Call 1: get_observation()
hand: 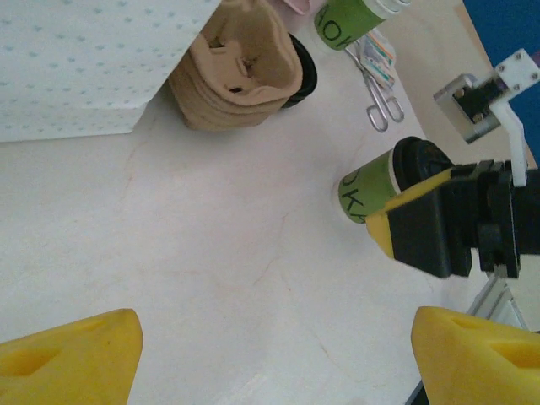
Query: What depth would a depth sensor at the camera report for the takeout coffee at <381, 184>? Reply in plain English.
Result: About 353 millimeters.
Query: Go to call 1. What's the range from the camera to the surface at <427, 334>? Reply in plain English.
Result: Around 85 millimeters.
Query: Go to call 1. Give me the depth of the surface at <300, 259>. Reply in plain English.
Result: I'd estimate 365 millimeters.
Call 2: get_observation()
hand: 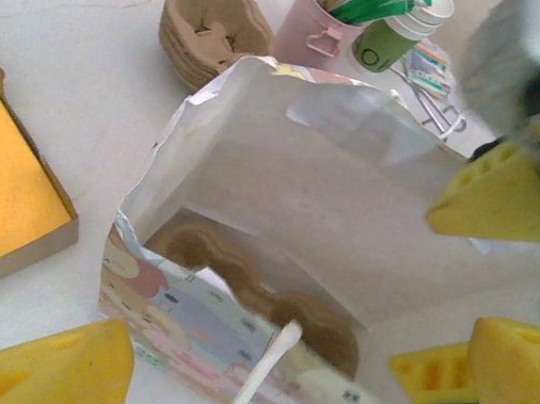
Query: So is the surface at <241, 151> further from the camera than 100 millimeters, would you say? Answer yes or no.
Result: yes
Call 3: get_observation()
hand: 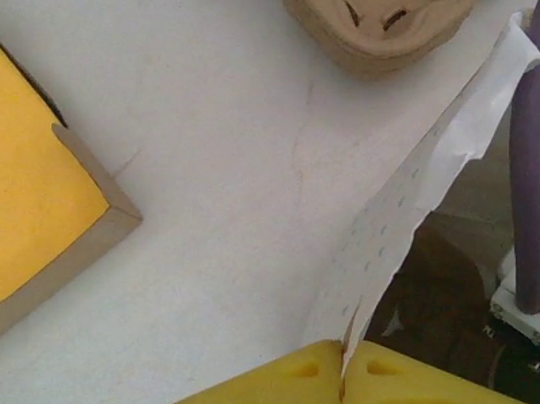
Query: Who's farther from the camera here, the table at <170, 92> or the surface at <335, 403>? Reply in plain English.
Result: Probably the table at <170, 92>.
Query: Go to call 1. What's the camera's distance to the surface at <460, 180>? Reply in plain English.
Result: That's 202 millimeters.
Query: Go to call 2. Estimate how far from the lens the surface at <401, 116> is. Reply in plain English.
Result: It's roughly 212 millimeters from the lens.
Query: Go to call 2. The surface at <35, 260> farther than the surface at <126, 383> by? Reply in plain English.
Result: That's about 252 millimeters.
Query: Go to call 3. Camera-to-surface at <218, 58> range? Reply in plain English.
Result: It's about 372 millimeters away.
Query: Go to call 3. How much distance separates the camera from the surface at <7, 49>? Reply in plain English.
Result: I'd say 378 millimeters.
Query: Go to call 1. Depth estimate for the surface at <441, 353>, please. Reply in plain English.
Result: It's 79 millimeters away.
